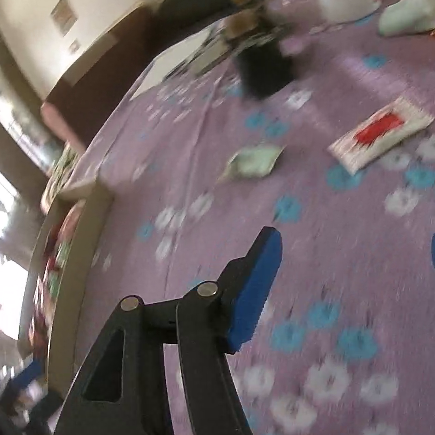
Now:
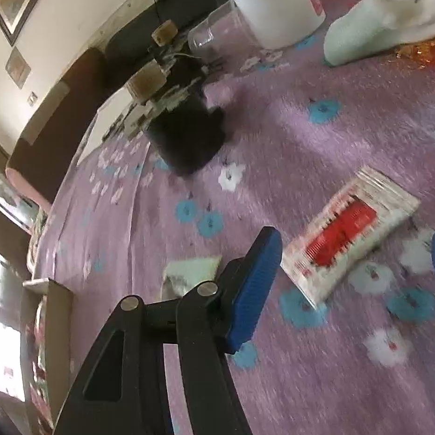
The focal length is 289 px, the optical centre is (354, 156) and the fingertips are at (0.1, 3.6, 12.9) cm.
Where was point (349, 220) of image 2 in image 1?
[385, 123]
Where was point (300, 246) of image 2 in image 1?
[350, 136]
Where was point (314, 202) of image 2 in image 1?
[362, 114]
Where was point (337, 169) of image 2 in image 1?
[381, 96]
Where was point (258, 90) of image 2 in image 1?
[326, 45]
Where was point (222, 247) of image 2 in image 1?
[286, 143]
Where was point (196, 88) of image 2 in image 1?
[279, 36]
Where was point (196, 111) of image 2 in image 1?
[277, 51]
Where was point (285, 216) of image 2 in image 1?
[340, 122]
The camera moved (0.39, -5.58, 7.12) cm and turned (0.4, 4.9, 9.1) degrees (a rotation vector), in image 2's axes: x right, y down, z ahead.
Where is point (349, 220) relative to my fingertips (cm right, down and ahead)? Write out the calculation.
Same point in image 1: (385, 123)
Lens distortion: small
Corrected for the turn = (385, 123) rotated by (-0.4, -4.9, -9.1) degrees = (355, 123)
Shift in y = 123 - 220 = -97 px
Pixels from centre = 123 - 156 = -33 px
Depth = (focal length * move down - pixels from centre * move ahead) / shift = (289 * (-5.58) - (-33) * 7.12) / (-97) = (-1612.62 - (-234.96)) / (-97) = -1377.66 / (-97) = 14.2 cm
Right of the camera = (x - centre x) * depth / focal length = (349 - 354) * 14.2 / 289 = -0.2 cm
Down from the camera = (y - centre y) * depth / focal length = (220 - 156) * 14.2 / 289 = 3.1 cm
From the fingertips = (right, down, depth) - fingertips = (-0.2, 3.1, 14.2) - (0.1, 3.6, 12.9) = (-0.3, -0.5, 1.3) cm
Would closing now pinch that exact spot? maybe
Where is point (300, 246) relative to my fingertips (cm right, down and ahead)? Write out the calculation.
Same point in image 1: (350, 136)
Lens distortion: small
Corrected for the turn = (350, 136) rotated by (-0.4, -4.9, -9.1) degrees = (322, 141)
Shift in y = 141 - 246 = -105 px
Pixels from centre = 141 - 156 = -15 px
Depth = (focal length * move down - pixels from centre * move ahead) / shift = (289 * (-5.58) - (-15) * 7.12) / (-105) = (-1612.62 - (-106.8)) / (-105) = -1505.82 / (-105) = 14.3 cm
Right of the camera ~ -2.8 cm
Down from the camera ~ 4.7 cm
From the fingertips = (right, down, depth) - fingertips = (-2.8, 4.7, 14.3) - (0.1, 3.6, 12.9) = (-2.9, 1.1, 1.4) cm
Would closing now pinch that exact spot? maybe
